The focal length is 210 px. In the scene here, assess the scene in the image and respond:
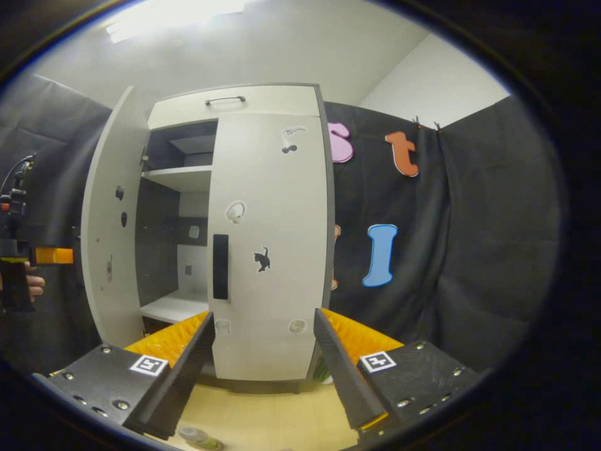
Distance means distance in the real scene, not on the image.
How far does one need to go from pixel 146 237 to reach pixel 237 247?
1.025 feet

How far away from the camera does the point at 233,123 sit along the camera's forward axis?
16.30 inches

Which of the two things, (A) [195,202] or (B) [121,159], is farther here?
(A) [195,202]

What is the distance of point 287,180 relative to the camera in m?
0.42

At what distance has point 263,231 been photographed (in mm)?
407

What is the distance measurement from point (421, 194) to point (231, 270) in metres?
0.94

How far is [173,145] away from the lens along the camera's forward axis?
0.54 m

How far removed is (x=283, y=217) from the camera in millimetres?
416

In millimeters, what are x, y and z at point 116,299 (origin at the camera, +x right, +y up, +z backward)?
(-419, -201, -288)

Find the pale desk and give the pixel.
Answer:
(268, 413)

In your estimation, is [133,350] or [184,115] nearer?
[133,350]

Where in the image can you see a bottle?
(195,437)

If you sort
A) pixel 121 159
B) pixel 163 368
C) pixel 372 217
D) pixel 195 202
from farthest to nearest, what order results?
pixel 372 217 → pixel 195 202 → pixel 121 159 → pixel 163 368

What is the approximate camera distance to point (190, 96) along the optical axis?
1.387 ft

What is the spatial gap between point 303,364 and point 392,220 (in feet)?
2.43

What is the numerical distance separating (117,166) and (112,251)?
22.5cm

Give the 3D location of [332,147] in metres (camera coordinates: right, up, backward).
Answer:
(0.155, 0.388, -0.825)

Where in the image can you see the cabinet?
(236,100)

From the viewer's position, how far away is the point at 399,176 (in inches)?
33.96

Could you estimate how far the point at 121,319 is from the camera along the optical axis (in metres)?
0.29
